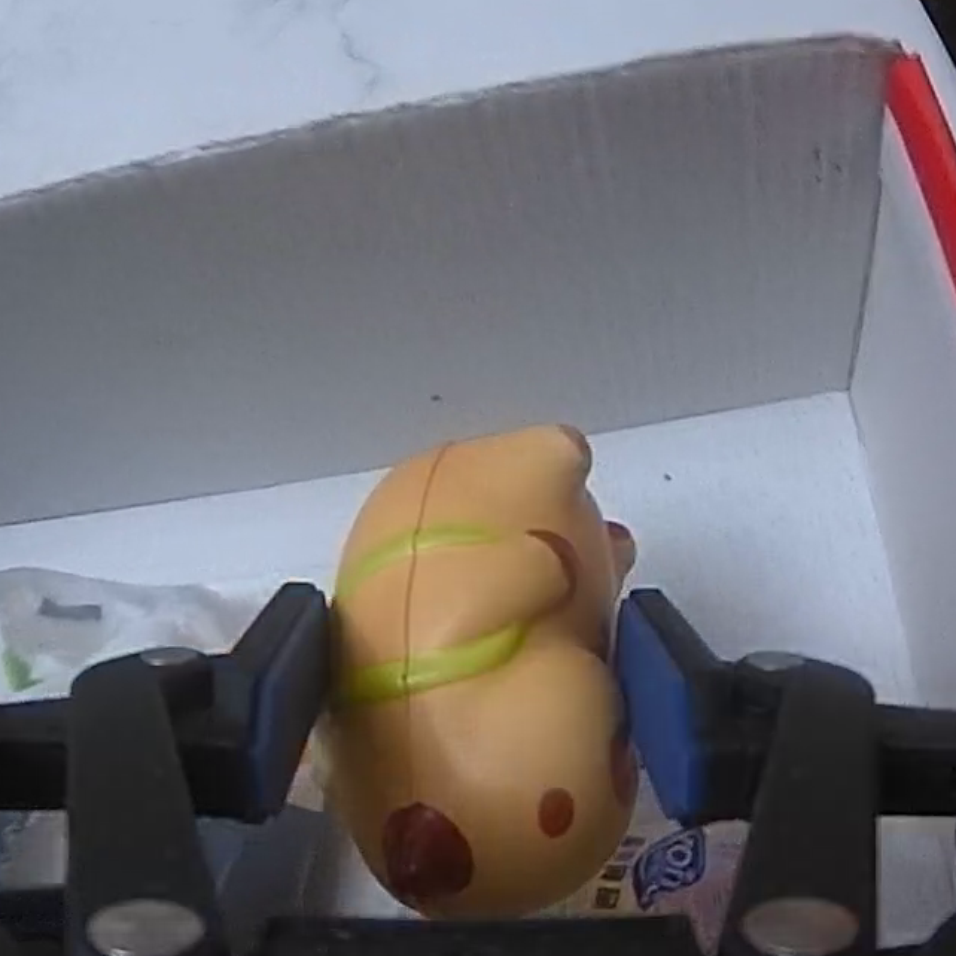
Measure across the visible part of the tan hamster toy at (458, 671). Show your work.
Physical span ≈ 3.4 cm
Endpoints: (335, 672), (609, 670)
Span in pixels = √((609 - 335)² + (672 - 670)²) = 274 px
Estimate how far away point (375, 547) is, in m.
0.147
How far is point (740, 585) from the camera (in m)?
0.233
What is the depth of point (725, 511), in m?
0.243
